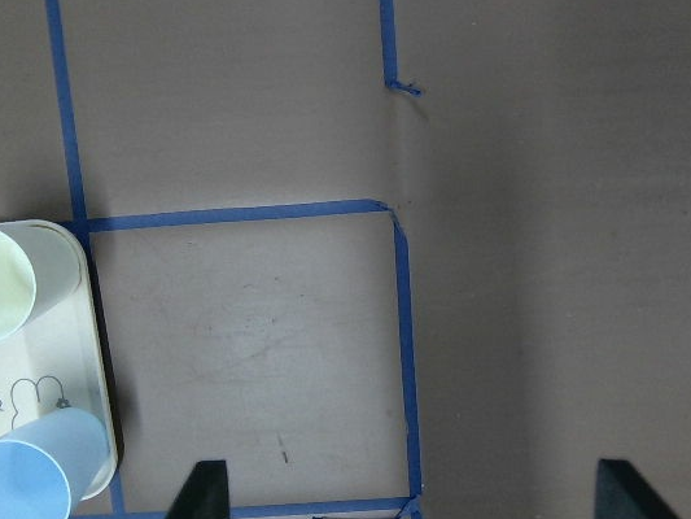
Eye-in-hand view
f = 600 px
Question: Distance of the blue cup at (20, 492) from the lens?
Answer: Approximately 45.1 centimetres.

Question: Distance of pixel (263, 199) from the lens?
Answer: Approximately 44.9 centimetres.

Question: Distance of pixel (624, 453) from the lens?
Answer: Approximately 46.7 centimetres.

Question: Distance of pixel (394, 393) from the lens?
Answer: Approximately 46.8 centimetres.

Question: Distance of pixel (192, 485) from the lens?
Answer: Approximately 13.2 centimetres.

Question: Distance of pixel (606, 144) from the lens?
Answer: Approximately 43.1 centimetres.

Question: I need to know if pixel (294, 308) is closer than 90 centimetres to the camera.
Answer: Yes.

